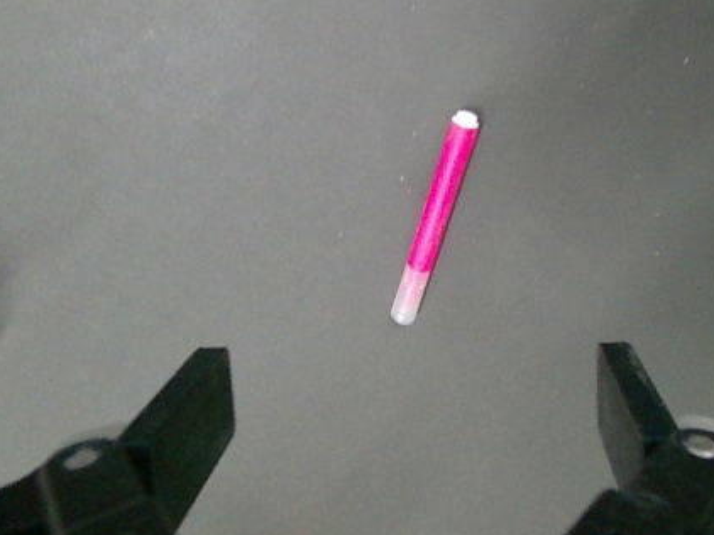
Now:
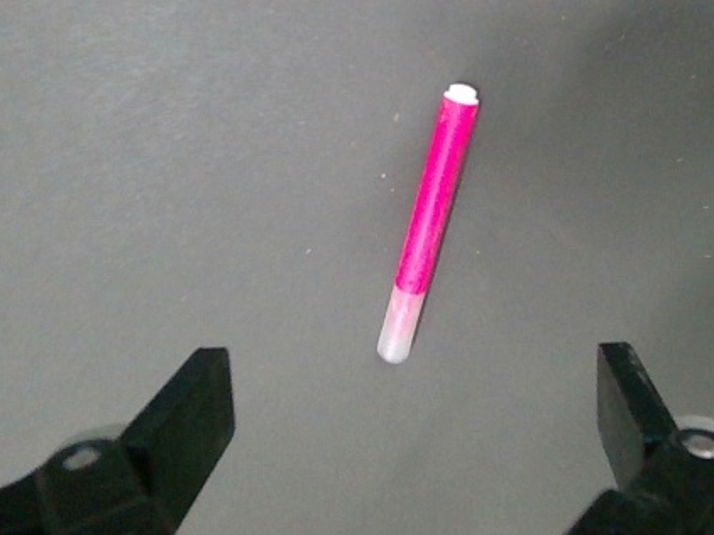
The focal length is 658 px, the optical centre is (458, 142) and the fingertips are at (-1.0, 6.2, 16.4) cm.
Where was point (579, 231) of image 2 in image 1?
[556, 228]
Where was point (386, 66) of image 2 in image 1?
[408, 94]
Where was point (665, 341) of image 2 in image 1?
[624, 320]
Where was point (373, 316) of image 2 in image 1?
[387, 286]
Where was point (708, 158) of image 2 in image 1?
[661, 176]
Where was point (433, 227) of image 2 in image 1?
[440, 221]
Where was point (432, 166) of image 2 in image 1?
[440, 174]
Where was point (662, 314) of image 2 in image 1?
[622, 298]
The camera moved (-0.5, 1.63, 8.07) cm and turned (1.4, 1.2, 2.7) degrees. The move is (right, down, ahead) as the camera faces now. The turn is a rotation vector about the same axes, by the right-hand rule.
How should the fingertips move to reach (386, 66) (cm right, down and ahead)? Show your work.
Match in image 1: (408, 94)
Lens distortion: small
Without the rotation = (408, 94) rotated by (-1.4, -1.2, -2.7) degrees = (392, 113)
Shift in y = 113 - 66 = 47 px
Pixels from centre = 113 - 142 = -29 px
Depth = (focal length * move down - pixels from centre * move ahead) / shift = (658 * 1.63 - (-29) * 8.07) / 47 = (1072.54 - (-234.03)) / 47 = 1306.57 / 47 = 27.8 cm
Right of the camera = (x - centre x) * depth / focal length = (386 - 458) * 27.8 / 658 = -3.0 cm
Down from the camera = (y - centre y) * depth / focal length = (66 - 142) * 27.8 / 658 = -3.2 cm
From the fingertips = (right, down, depth) - fingertips = (-3.0, -3.2, 27.8) - (-1.0, 6.2, 16.4) = (-2.0, -9.4, 11.4) cm
Between the fingers? no
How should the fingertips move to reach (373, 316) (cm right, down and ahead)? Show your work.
Match in image 1: (387, 286)
Lens distortion: small
Without the rotation = (387, 286) rotated by (-1.4, -1.2, -2.7) degrees = (380, 307)
Shift in y = 307 - 316 = -9 px, too small to triangulate
Depth by eye ~ 31.1 cm
Right of the camera = (x - centre x) * depth / focal length = (373 - 458) * 31.1 / 658 = -4.0 cm
Down from the camera = (y - centre y) * depth / focal length = (316 - 142) * 31.1 / 658 = 8.2 cm
From the fingertips = (right, down, depth) - fingertips = (-4.0, 8.2, 31.1) - (-1.0, 6.2, 16.4) = (-3.0, 2.0, 14.7) cm
Between the fingers? no
